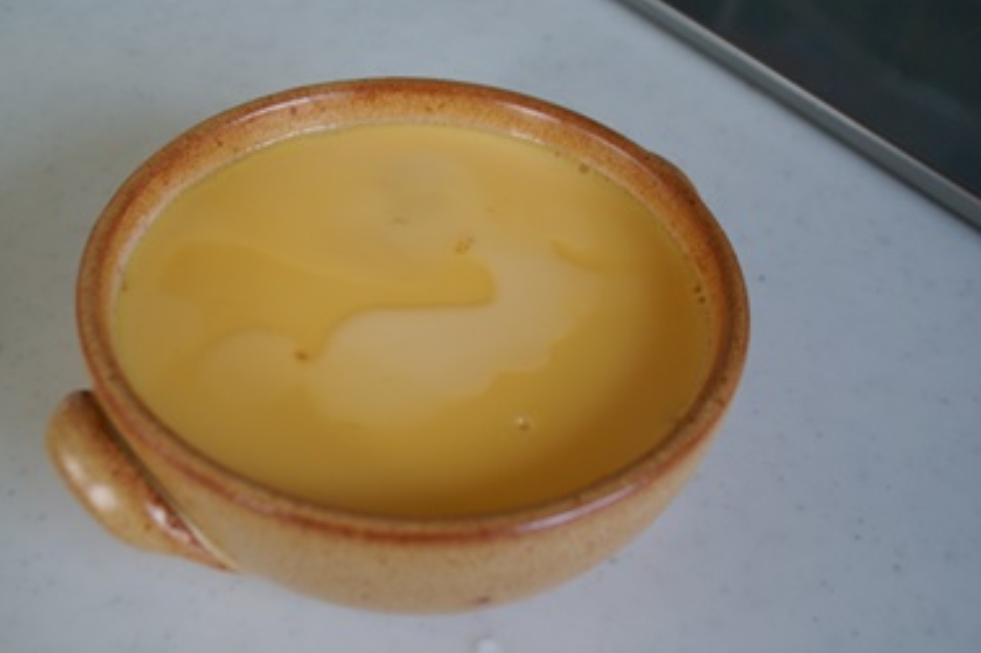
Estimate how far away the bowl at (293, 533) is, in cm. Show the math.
Edge pixels: (78, 333), (751, 333)
Actual span: about 15.6 cm
Span in the image = 751 - 78 = 673 px
Focal length: about 1180 px
Depth = focal length * actual span / span in the image = 1180 * 15.6 / 673 = 27.4 cm
